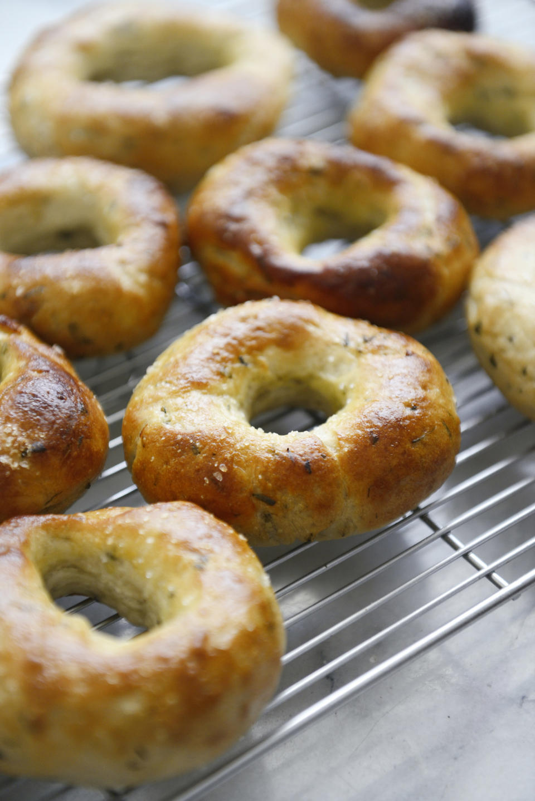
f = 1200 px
check: width of the bagel crust at pixel (291, 467) < 22 centimetres?
A) Yes B) No
A
